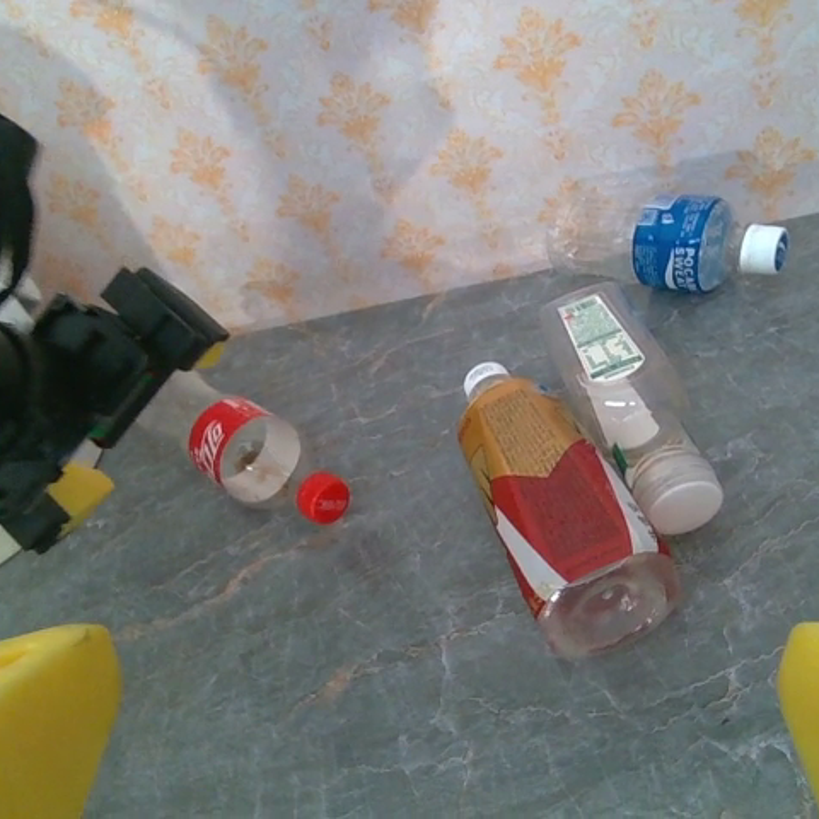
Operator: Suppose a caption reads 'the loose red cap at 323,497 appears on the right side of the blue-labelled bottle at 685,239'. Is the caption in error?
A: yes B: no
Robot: A: yes
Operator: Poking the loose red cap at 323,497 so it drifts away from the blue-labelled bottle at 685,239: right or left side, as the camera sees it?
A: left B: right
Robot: B: right
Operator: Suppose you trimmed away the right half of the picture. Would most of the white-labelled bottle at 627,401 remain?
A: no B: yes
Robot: A: no
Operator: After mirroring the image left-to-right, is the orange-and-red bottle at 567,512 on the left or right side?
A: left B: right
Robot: A: left
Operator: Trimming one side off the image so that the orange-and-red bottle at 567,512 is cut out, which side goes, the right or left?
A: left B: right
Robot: B: right
